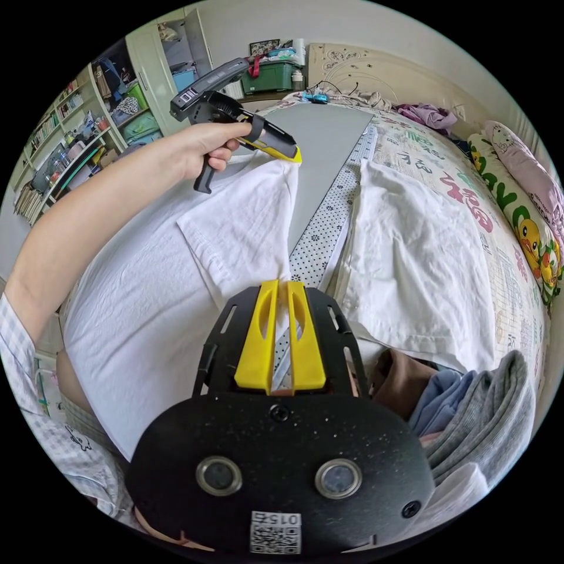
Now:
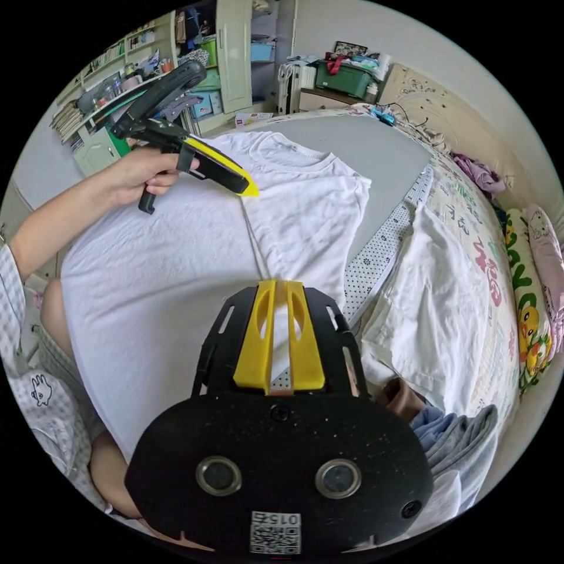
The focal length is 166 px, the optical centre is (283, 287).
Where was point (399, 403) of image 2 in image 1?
[396, 379]
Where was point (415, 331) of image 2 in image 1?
[395, 291]
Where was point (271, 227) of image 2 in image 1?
[209, 241]
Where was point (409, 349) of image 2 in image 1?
[392, 313]
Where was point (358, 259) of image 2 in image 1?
[304, 239]
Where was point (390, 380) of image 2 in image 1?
[381, 355]
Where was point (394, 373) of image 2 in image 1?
[381, 346]
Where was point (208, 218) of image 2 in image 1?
[161, 255]
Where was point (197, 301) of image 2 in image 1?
[166, 331]
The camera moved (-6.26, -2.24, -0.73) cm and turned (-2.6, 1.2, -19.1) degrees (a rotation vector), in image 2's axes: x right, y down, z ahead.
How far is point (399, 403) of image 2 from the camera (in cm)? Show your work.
Same point in image 1: (396, 379)
Lens distortion: too large to triangulate
Depth by eye ≈ 13.4 cm
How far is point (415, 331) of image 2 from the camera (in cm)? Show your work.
Same point in image 1: (395, 291)
Lens distortion: too large to triangulate
Depth by eye ≈ 18.7 cm
